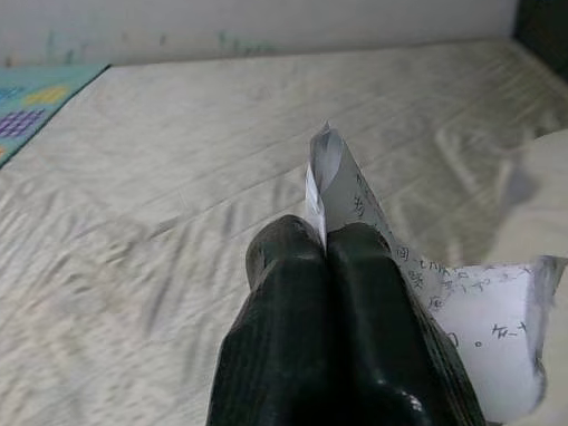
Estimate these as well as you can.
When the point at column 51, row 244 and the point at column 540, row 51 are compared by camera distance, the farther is the point at column 540, row 51.
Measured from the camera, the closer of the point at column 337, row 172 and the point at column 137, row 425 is the point at column 337, row 172.
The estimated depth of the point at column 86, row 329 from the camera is 58 cm.
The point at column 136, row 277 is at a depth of 65 cm.
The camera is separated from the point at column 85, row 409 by 49 cm.
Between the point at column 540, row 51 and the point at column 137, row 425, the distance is 114 cm.
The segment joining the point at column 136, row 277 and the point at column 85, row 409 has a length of 20 cm.
